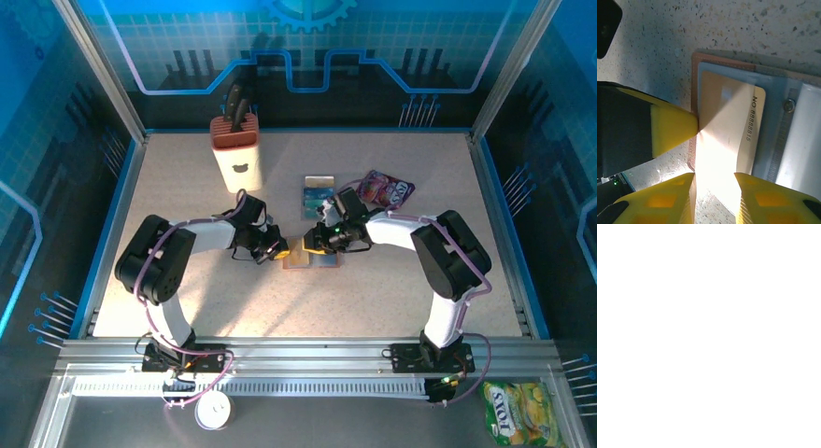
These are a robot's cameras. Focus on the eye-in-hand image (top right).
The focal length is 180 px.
how to center the jaws on the tan card holder at (804, 135)? left or right, up or down, how much
Give it in centimeters. It needs 4.2 cm to the right and 2.5 cm up.
my fingertips and the half-out tan card at (725, 121), less than 7 cm apart? True or false? true
how far forward must the claw go to be level with the tan-orange card at (725, 112)
Give it in centimeters. 4.2 cm forward.
Do the fingers need to come up or go down in the wrist cam's view to aim at the tan-orange card at (725, 112)? In the picture, up.
